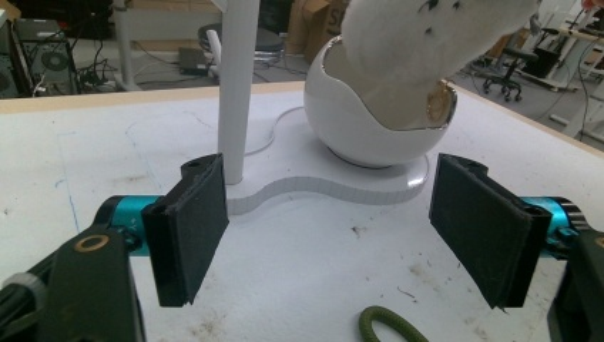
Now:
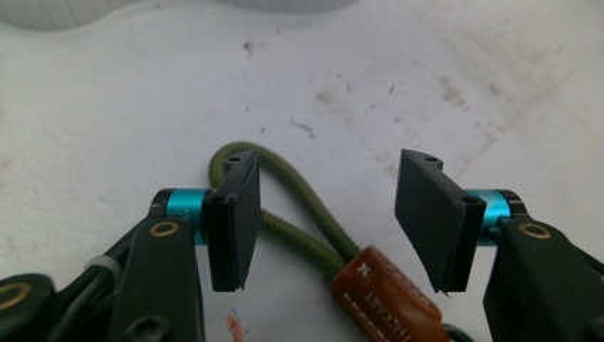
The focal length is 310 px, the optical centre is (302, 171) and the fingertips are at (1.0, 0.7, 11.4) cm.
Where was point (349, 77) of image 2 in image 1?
[428, 255]
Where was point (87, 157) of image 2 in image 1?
[273, 313]
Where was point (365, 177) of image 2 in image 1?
[461, 337]
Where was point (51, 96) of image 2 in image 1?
[241, 264]
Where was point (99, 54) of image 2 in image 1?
[262, 233]
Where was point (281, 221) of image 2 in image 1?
out of view
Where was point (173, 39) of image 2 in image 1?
[306, 223]
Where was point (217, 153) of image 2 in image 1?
[362, 313]
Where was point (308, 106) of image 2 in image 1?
[406, 277]
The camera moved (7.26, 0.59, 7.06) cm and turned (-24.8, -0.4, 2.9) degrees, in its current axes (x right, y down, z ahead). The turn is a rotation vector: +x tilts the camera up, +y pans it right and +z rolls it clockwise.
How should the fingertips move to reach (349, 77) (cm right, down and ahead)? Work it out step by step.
Match in image 1: (428, 255)
Lens distortion: small
Corrected for the turn = (428, 255) rotated by (24.8, 0.4, -2.9) degrees = (429, 112)
Shift in x = 429 - 349 = 80 px
Pixels from centre = 429 - 302 = 127 px
Depth = (focal length * move right - pixels from centre * move ahead) / shift = (310 * 7.26 - 127 * 7.06) / 80 = (2250.6 - 896.62) / 80 = 1353.98 / 80 = 16.9 cm
Right of the camera = (x - centre x) * depth / focal length = (349 - 302) * 16.9 / 310 = 2.6 cm
Down from the camera = (y - centre y) * depth / focal length = (77 - 171) * 16.9 / 310 = -5.1 cm
From the fingertips = (right, down, depth) - fingertips = (2.6, -5.1, 16.9) - (1.0, 0.7, 11.4) = (1.6, -5.8, 5.5) cm
If I closed now, would that point be between the fingertips? no
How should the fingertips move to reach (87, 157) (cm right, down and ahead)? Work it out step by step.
Match in image 1: (273, 313)
Lens distortion: small
Corrected for the turn = (273, 313) rotated by (24.8, 0.4, -2.9) degrees = (281, 171)
Shift in x = 281 - 87 = 194 px
Pixels from centre = 281 - 302 = -21 px
Depth = (focal length * move right - pixels from centre * move ahead) / shift = (310 * 7.26 - (-21) * 7.06) / 194 = (2250.6 - (-148.26)) / 194 = 2398.86 / 194 = 12.4 cm
Right of the camera = (x - centre x) * depth / focal length = (87 - 302) * 12.4 / 310 = -8.6 cm
Down from the camera = (y - centre y) * depth / focal length = (157 - 171) * 12.4 / 310 = -0.6 cm
From the fingertips = (right, down, depth) - fingertips = (-8.6, -0.6, 12.4) - (1.0, 0.7, 11.4) = (-9.6, -1.3, 1.0) cm
If I closed now, would that point be between the fingertips? no
